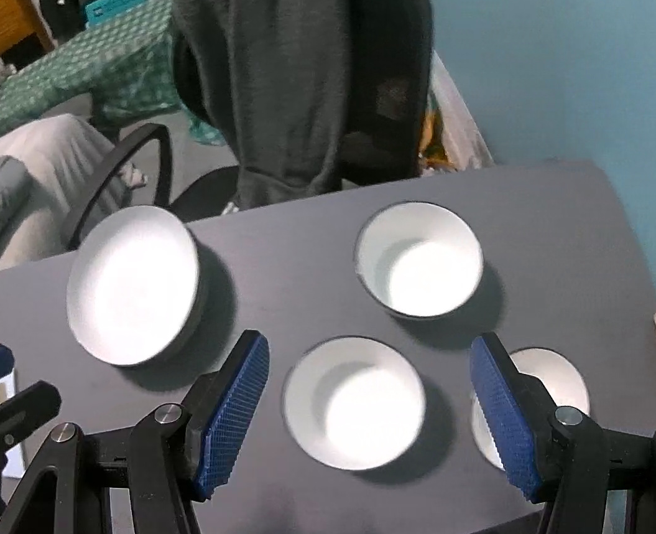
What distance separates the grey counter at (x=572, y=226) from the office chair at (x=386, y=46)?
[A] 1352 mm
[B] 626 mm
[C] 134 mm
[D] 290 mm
D
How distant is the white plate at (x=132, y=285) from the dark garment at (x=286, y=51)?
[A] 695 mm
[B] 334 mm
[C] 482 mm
B
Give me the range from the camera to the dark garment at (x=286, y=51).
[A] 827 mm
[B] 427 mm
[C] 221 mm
B
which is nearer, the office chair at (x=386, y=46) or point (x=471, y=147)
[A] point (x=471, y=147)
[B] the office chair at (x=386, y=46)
B
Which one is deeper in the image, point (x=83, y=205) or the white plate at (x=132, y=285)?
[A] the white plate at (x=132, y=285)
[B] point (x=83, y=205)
B
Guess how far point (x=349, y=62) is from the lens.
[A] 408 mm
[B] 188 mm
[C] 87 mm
A
